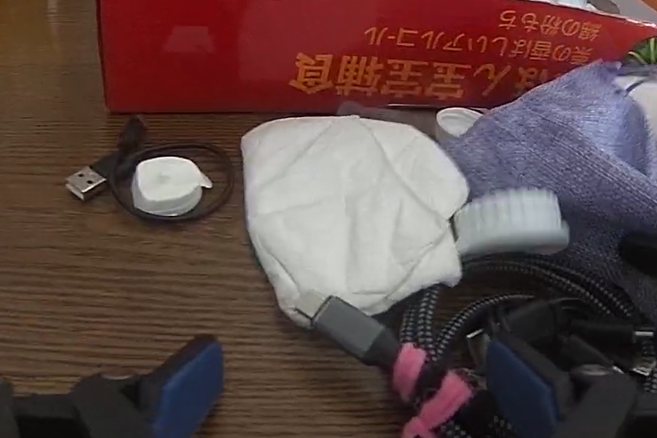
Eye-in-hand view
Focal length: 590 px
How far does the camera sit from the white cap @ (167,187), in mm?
211 mm
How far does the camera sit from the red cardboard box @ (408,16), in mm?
252 mm
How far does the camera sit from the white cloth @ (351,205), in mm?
205 mm
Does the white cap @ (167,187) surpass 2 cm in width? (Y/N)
Y
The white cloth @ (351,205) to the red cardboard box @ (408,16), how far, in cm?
9.9 cm
